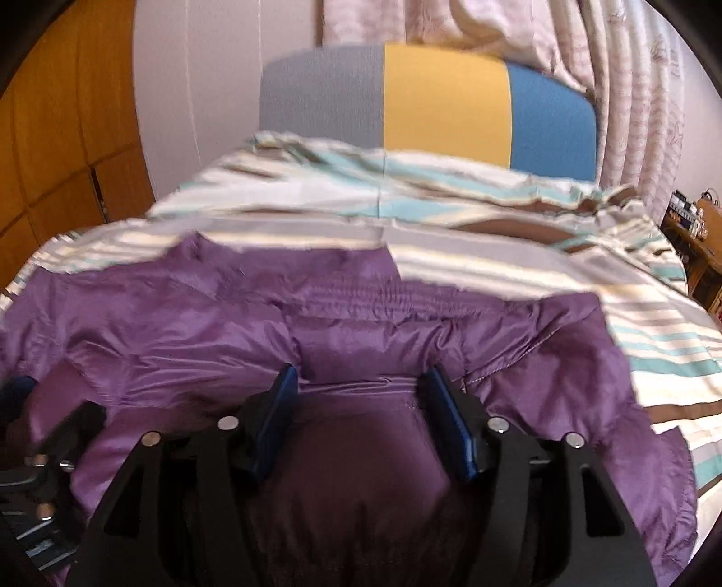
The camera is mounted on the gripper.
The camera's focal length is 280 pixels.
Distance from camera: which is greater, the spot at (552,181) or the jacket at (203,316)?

spot at (552,181)

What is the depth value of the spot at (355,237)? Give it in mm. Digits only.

248

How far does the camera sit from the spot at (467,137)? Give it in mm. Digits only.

620

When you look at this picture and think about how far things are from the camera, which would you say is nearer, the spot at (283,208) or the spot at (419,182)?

spot at (283,208)

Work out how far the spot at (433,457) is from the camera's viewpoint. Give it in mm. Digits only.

80

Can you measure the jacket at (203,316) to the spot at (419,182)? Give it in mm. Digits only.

621

